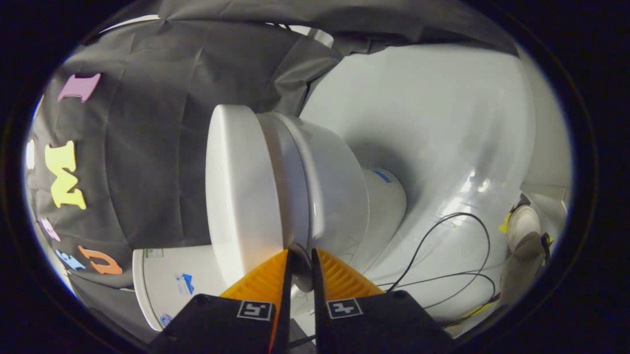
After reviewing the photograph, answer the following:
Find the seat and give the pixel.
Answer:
(290,181)

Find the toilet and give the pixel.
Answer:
[331, 192]

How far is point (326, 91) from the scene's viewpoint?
71.2 centimetres

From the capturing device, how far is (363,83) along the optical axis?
55.2 cm

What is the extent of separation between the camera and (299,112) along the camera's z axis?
957 mm

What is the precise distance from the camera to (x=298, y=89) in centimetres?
86.1

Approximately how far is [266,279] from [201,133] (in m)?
0.92

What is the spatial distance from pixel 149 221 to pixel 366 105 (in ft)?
3.98

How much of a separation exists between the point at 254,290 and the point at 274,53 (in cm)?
97.5

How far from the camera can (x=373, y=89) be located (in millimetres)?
515

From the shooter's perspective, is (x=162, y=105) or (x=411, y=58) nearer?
(x=411, y=58)

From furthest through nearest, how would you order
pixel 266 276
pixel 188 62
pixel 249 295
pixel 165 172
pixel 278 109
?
pixel 278 109 > pixel 165 172 > pixel 188 62 > pixel 266 276 > pixel 249 295

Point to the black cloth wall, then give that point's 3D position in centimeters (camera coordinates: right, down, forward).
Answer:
(158,140), at (-72.9, -20.1, 61.5)

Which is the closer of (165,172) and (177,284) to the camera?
(177,284)

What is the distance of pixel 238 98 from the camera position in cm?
78.9

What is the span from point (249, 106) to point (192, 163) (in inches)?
17.84

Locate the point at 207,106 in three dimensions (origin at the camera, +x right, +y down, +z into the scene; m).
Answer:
(-0.511, -0.398, 0.721)

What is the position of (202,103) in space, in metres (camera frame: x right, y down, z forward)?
(-0.531, -0.411, 0.697)

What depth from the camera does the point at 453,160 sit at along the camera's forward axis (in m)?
0.31

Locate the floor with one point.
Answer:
(445, 140)

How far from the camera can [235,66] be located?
2.132 feet
